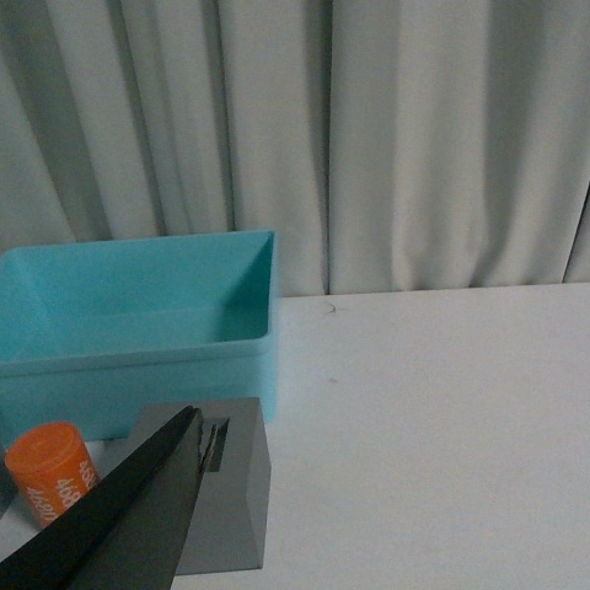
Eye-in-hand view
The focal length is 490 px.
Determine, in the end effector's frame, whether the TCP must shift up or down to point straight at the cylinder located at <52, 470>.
down

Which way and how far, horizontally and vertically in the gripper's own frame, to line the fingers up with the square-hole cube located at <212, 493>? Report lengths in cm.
left 8.7 centimetres, then down 18.0 centimetres

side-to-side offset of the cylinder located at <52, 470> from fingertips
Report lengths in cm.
left 19.9 centimetres

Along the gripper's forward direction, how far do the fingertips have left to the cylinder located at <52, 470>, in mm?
about 145 millimetres

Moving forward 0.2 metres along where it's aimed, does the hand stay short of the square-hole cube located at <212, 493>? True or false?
false

